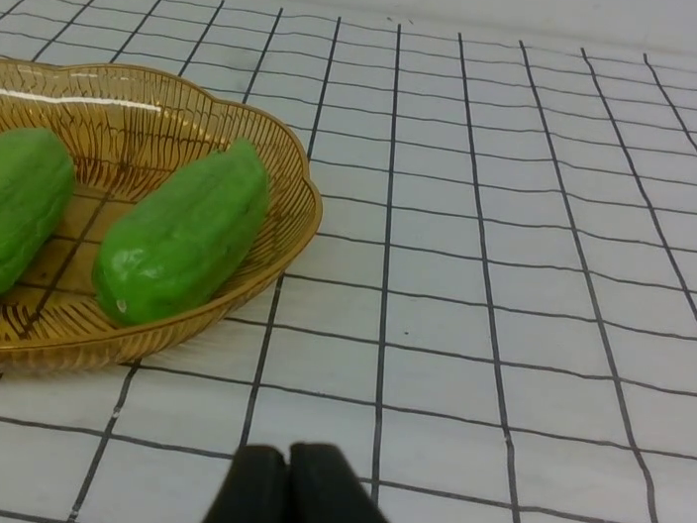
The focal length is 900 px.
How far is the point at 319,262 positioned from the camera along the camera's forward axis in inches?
16.86

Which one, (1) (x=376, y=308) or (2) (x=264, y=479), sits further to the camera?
(1) (x=376, y=308)

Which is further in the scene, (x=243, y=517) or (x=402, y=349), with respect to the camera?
(x=402, y=349)

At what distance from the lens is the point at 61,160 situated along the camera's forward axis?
1.317 feet

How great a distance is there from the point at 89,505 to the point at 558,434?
17.9cm

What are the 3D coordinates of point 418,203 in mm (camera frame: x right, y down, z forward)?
(37, -31, 491)

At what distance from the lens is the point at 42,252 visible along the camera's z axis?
15.78 inches

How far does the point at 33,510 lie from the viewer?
282 millimetres

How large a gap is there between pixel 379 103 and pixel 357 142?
0.07 meters

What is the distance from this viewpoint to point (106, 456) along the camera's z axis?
1.006ft

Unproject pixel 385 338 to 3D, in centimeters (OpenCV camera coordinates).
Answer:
(1.6, 3.3, 38.8)

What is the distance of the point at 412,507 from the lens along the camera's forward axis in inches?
12.22

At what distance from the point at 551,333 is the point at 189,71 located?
31.6 centimetres

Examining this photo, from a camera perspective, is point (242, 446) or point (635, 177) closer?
point (242, 446)

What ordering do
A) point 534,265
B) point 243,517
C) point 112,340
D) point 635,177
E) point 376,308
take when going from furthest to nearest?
point 635,177 > point 534,265 > point 376,308 > point 112,340 > point 243,517

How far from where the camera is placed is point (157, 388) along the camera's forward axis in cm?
33.9

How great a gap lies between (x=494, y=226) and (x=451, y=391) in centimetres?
14.1

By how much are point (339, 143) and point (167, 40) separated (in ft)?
0.59

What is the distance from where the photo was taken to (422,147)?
55.1 cm

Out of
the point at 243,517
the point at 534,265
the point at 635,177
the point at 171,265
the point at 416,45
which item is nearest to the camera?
the point at 243,517

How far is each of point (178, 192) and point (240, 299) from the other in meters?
0.07

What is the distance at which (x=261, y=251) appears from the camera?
399mm

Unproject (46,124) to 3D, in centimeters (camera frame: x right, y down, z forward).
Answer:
(-16.0, -7.3, 46.6)
